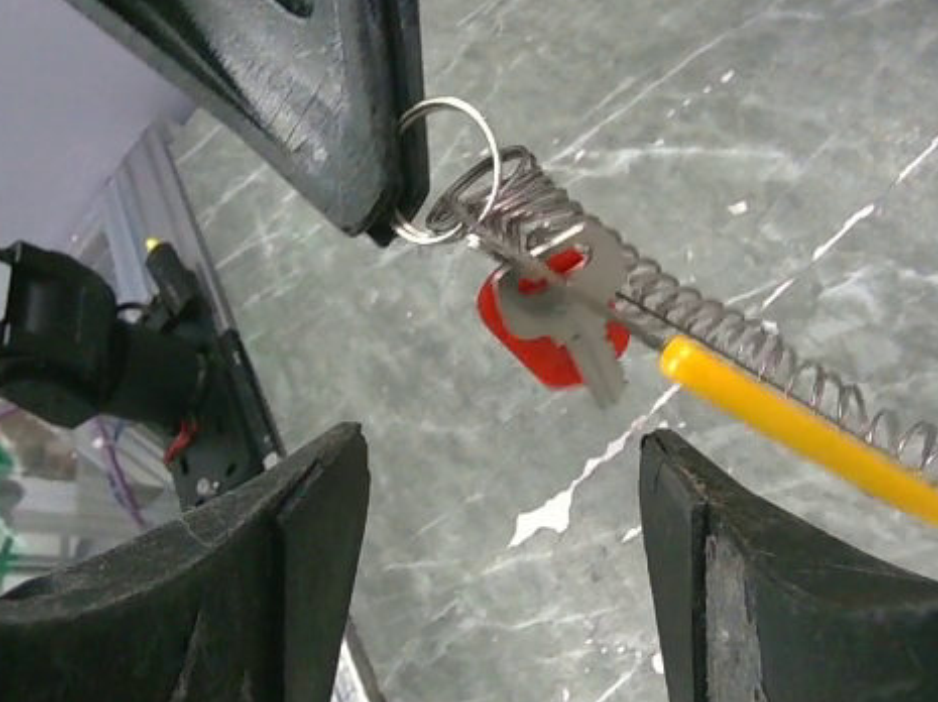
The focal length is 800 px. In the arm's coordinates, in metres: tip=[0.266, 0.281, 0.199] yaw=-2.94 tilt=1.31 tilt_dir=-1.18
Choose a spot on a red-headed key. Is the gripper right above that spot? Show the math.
Red-headed key: at (549, 327)
Going straight down, the gripper lands at: (810, 541)
Gap right in the picture ≈ 0.014 m, ignoring height (the point only appears left of the landing spot because of the viewpoint)
Gap up in the picture ≈ 0.015 m
Picture right, in the arm's axes = (cos(yaw), sin(yaw)) = (cos(-2.94), sin(-2.94)) = (-0.980, -0.200)
Picture up, in the arm's axes = (-sin(yaw), cos(yaw)) = (0.200, -0.980)
Move = gap right × picture right + gap up × picture up = 0.014 × (-0.980, -0.200) + 0.015 × (0.200, -0.980) = (-0.011, -0.018) m
New position = tip + move = (0.266, 0.281) + (-0.011, -0.018) = (0.255, 0.263) m
Distance to move = √((-0.011)² + (-0.018)²) = 0.021 m
Lined up (within 0.02 m)? 0.021 ≥ 0.02, so no
